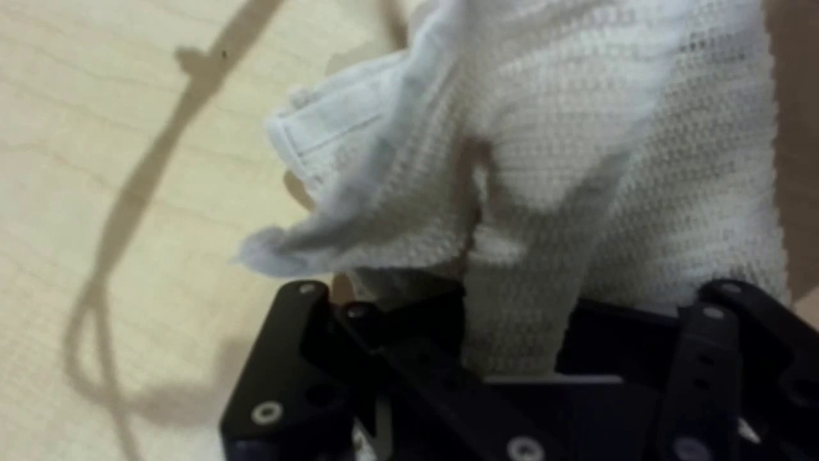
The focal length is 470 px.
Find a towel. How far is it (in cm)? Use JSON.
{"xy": [530, 159], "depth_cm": 11.8}
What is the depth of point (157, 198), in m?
0.16
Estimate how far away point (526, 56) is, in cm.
12.2
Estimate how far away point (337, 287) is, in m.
0.15
